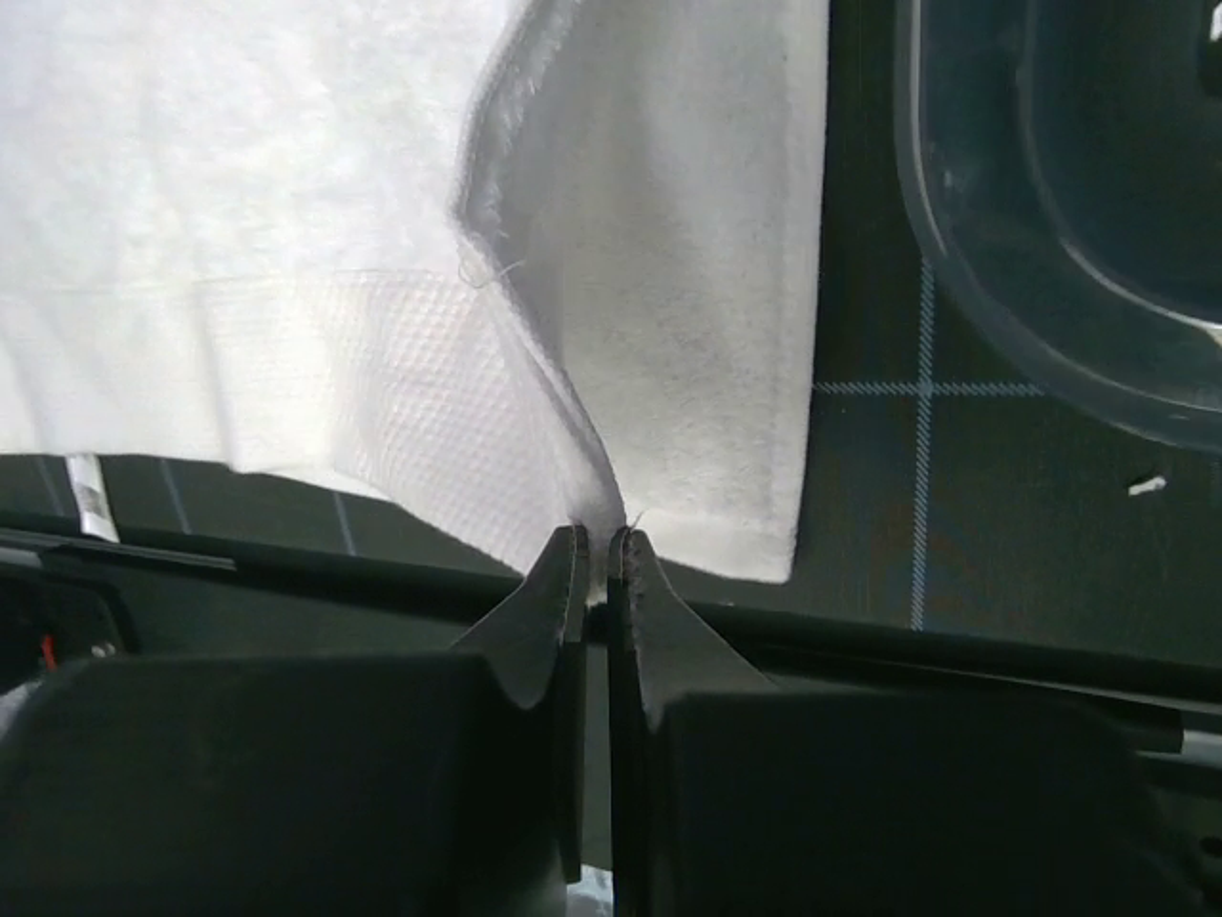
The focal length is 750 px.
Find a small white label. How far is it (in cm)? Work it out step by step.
Pixel: (83, 467)
Opposite edges: (80, 455), (101, 537)
Size in the image = √((101 − 80)² + (537 − 455)²) = 85 px
Physical size ≈ 4.4 cm
Distance from the camera = focal length × physical size / size in the image = 750 × 4.4 / 85 = 38.8 cm
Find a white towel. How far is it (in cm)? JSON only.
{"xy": [243, 285], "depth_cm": 27.1}
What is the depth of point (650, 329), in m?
0.21
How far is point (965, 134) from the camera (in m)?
0.16
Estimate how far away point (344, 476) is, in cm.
27.5
